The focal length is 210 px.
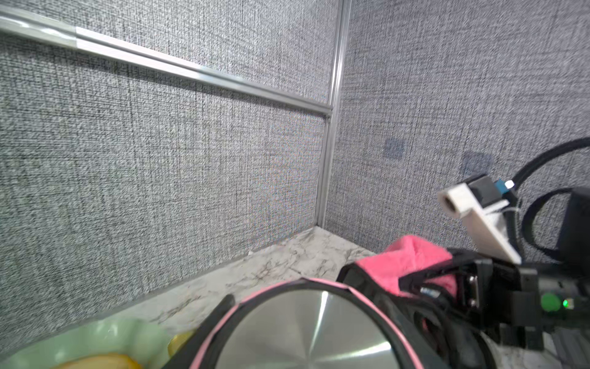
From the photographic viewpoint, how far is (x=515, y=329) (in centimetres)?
18.3

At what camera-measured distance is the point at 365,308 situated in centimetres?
7.7

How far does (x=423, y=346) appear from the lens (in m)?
0.066

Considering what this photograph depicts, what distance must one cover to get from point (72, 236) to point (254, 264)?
386 millimetres

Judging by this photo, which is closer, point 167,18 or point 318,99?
point 167,18

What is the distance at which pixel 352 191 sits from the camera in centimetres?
84.5

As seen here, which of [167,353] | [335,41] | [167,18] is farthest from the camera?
[335,41]

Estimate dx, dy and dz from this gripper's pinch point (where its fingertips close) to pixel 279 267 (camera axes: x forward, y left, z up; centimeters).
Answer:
(51.0, 6.4, -16.8)

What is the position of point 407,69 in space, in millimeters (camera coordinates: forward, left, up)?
(668, -343, 360)

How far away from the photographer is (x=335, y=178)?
89.0 cm

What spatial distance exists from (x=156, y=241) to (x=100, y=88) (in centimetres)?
31.2

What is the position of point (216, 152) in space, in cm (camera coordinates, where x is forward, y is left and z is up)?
(55.4, 23.0, 8.9)

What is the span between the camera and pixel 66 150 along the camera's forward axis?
0.355m

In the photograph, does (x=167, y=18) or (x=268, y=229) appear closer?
(x=167, y=18)

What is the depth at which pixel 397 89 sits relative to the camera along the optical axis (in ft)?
2.272

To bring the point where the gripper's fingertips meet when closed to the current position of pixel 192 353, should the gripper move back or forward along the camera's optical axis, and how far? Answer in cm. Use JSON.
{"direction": "back", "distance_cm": 3.4}

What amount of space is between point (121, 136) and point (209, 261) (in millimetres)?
364

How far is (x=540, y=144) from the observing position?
1.642 feet

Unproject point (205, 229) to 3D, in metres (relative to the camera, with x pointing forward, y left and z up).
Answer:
(0.577, 0.269, -0.110)

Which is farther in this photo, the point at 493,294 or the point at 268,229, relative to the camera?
the point at 268,229

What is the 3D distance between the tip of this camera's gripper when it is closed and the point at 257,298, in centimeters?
3.2

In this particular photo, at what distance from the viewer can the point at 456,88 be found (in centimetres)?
59.2

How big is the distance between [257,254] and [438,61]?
2.551 ft

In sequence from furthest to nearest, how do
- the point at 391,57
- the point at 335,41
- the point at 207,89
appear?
the point at 335,41, the point at 391,57, the point at 207,89

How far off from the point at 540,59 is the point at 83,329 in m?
1.033

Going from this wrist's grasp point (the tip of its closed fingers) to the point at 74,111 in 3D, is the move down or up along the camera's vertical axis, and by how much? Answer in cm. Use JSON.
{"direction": "up", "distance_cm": 17.3}

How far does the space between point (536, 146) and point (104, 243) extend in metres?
1.006
